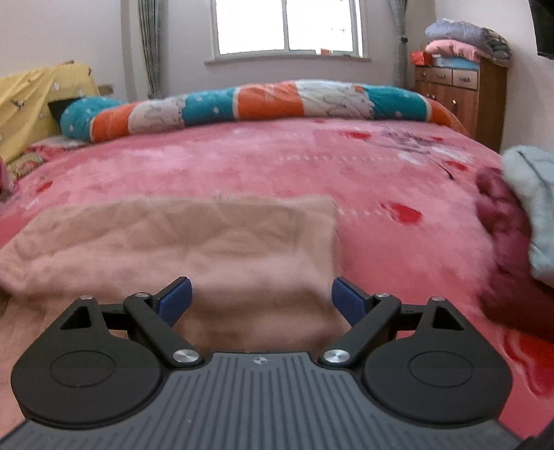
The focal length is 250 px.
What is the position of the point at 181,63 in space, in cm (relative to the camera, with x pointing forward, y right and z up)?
(198.0, -77.3, 147.8)

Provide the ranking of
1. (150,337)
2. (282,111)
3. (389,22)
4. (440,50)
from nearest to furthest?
1. (150,337)
2. (282,111)
3. (440,50)
4. (389,22)

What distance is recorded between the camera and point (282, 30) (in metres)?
1.937

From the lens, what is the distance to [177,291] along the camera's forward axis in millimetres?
106

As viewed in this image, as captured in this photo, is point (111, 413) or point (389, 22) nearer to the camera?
point (111, 413)

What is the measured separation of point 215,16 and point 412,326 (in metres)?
2.616

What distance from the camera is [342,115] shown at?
2.777 feet

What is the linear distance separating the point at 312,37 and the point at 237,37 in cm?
72.3

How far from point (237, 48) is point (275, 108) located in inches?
69.63

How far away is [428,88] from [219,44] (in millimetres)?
1891

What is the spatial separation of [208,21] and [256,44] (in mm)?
514

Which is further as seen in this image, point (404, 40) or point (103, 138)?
point (404, 40)

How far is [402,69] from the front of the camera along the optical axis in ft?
5.996

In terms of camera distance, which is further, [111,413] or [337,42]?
[337,42]

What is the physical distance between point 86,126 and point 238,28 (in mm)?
1863

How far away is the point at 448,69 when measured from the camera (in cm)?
120.7

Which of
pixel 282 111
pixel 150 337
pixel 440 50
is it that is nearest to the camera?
pixel 150 337

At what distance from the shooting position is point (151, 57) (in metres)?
1.797

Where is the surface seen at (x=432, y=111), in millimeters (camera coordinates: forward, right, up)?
(865, 733, 476)

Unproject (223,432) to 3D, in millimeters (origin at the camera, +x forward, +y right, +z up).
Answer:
(35, -8, -40)

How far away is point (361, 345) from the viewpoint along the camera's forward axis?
0.060m

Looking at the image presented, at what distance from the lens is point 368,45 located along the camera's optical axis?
1830 millimetres

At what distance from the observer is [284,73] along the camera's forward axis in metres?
2.061
